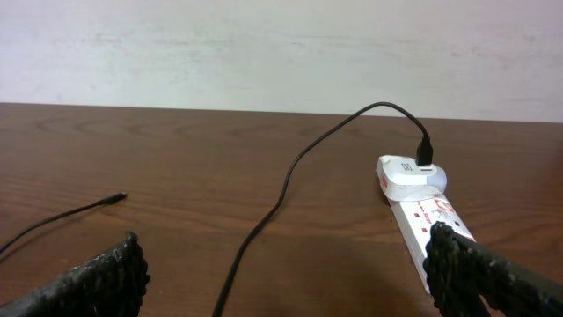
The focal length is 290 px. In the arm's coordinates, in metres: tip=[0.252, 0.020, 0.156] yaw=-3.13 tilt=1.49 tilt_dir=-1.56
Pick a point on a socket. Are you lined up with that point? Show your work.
Socket: pixel (412, 180)
Where the gripper would land if lowered vertically: below the picture
Error right in the picture: about 0.149 m
Error up in the picture: about 0.205 m
Picture right, in the arm's axes = (cos(yaw), sin(yaw)) = (cos(-3.13), sin(-3.13)) = (-1.000, -0.012)
Picture up, in the arm's axes = (-sin(yaw), cos(yaw)) = (0.012, -1.000)
Move = error right * picture right + error up * picture up = 0.149 * (-1.000, -0.012) + 0.205 * (0.012, -1.000) = (-0.147, -0.207) m
New position = tip + move = (0.252, 0.020) + (-0.147, -0.207) = (0.105, -0.187) m
Length of the move = sqrt((-0.147)^2 + (-0.207)^2) = 0.254 m
Lined up (within 0.02 m)? 0.254 >= 0.02, so no
